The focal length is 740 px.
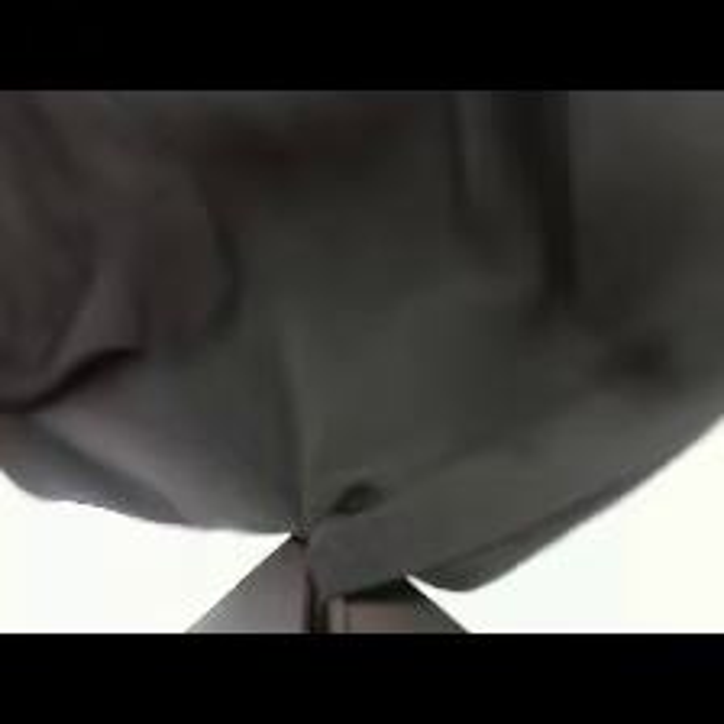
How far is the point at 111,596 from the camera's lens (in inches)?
20.18

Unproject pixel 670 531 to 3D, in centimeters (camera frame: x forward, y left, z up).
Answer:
(31.6, -15.2, -5.5)

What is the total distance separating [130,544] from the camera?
1.636 ft

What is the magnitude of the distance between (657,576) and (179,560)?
0.281 meters

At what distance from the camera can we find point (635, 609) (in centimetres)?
33.3

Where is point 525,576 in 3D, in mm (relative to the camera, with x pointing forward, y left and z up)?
(351, -100, -83)

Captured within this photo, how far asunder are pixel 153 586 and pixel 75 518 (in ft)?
0.274

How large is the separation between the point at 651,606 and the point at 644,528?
3.7 centimetres

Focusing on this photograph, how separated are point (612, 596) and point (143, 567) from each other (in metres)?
0.294

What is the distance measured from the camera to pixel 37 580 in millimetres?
551

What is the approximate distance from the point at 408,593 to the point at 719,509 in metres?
0.214

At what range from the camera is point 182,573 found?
47.4 cm

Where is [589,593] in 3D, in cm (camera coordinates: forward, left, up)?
(34.4, -12.8, -8.8)

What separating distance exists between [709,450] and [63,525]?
1.376 feet

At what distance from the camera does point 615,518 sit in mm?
326

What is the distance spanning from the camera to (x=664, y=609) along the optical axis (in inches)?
12.78

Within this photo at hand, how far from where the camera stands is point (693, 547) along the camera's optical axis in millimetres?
313

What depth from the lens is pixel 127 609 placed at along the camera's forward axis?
50.5 centimetres
